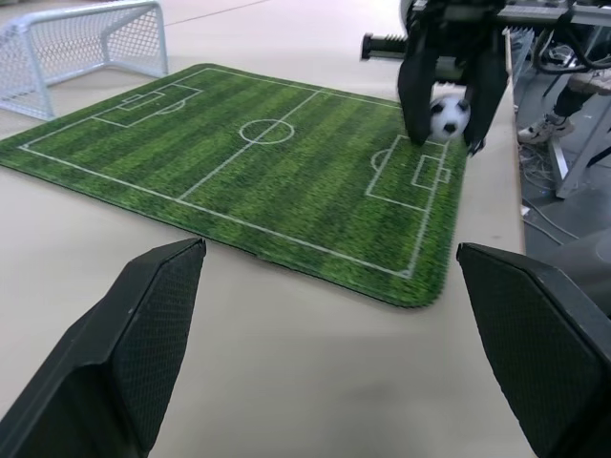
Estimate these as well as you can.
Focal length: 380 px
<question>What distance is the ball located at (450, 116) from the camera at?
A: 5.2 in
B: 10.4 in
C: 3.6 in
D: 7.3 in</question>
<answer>D</answer>
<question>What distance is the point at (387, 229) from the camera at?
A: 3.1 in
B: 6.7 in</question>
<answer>B</answer>
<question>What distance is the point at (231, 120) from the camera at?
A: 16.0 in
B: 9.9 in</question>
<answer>B</answer>
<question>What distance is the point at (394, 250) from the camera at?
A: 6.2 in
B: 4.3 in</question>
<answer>A</answer>
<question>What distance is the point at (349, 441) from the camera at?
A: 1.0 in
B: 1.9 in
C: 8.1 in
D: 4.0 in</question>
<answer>D</answer>
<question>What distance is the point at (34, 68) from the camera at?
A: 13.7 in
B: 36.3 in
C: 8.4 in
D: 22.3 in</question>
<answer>C</answer>
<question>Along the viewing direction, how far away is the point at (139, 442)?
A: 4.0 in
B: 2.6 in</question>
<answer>B</answer>
